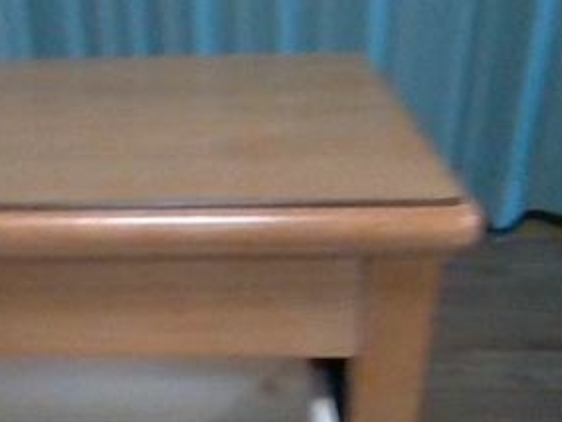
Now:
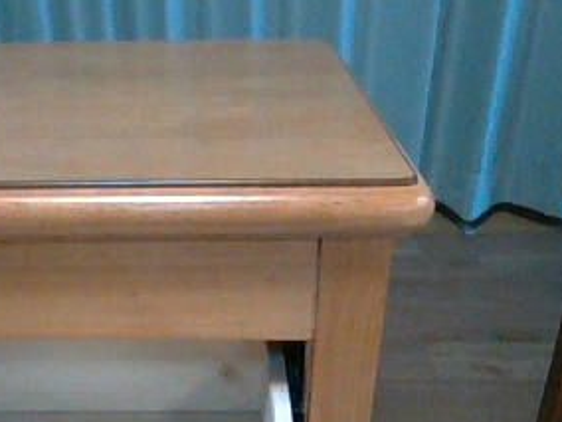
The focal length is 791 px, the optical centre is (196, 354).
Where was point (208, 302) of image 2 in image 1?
[254, 320]
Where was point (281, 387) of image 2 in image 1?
[327, 403]
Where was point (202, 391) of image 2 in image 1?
[243, 405]
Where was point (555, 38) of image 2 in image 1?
out of view
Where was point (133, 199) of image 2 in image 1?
[182, 220]
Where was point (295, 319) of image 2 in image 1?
[341, 337]
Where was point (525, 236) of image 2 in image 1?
[556, 243]
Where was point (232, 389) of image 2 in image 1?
[272, 403]
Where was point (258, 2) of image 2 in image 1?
[287, 11]
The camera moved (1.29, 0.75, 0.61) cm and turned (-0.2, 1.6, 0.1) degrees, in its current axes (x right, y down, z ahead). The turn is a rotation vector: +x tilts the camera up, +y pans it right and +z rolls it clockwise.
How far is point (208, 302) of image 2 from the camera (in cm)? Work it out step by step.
Same point in image 1: (254, 320)
Lens distortion: small
Without the rotation = (254, 320) rotated by (0.2, -1.6, -0.1) degrees = (232, 317)
Shift in x = 232 − 208 = 24 px
Pixels from centre = 232 − 196 = 36 px
Depth = (focal length × move right − pixels from centre × move ahead) / shift = (791 × 1.29 − 36 × 0.61) / 24 = (1020.39 − 21.96) / 24 = 998.43 / 24 = 41.6 cm
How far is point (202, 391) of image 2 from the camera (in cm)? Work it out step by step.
Same point in image 1: (243, 405)
Lens distortion: small
Without the rotation = (243, 405) rotated by (0.2, -1.6, -0.1) degrees = (221, 402)
Shift in x = 221 − 202 = 19 px
Pixels from centre = 221 − 196 = 25 px
Depth = (focal length × move right − pixels from centre × move ahead) / shift = (791 × 1.29 − 25 × 0.61) / 19 = (1020.39 − 15.25) / 19 = 1005.14 / 19 = 52.9 cm
